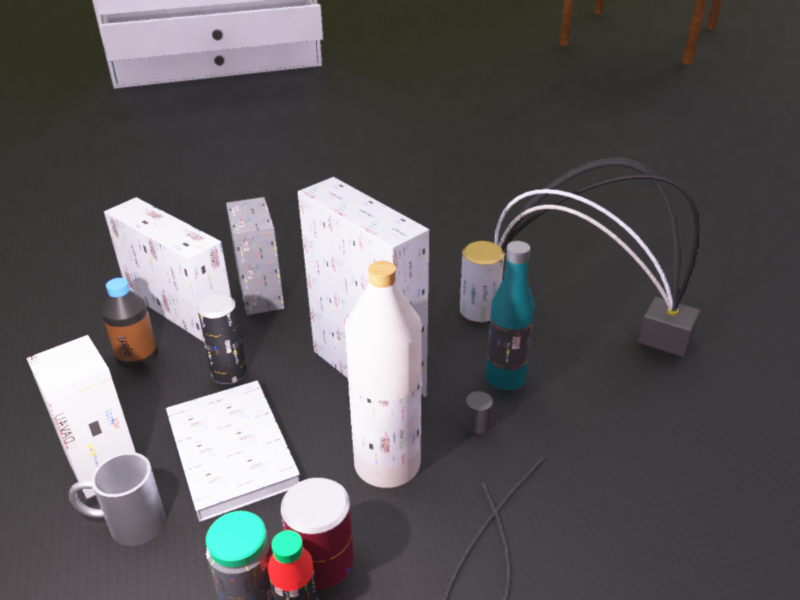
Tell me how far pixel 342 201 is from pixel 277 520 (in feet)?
1.36

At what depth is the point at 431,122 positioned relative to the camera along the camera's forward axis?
1887 mm

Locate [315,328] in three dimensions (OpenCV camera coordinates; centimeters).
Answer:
(-12.9, 4.3, 114.1)

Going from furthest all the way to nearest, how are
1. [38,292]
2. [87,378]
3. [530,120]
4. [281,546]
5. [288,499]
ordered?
[530,120]
[38,292]
[87,378]
[288,499]
[281,546]

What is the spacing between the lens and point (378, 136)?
5.980ft

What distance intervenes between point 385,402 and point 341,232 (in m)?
0.24

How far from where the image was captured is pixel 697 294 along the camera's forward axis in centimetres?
129.1

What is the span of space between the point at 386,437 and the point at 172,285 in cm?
47.5

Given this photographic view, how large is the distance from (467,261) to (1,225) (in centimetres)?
96.6

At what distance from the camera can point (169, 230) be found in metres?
1.16

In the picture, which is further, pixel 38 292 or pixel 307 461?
pixel 38 292

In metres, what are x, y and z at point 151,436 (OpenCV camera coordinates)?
(-0.345, 0.189, 1.037)

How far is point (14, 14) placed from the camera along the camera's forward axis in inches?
105.79

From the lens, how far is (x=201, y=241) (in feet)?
3.73

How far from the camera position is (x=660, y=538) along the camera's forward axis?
35.31 inches

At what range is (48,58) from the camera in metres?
2.30
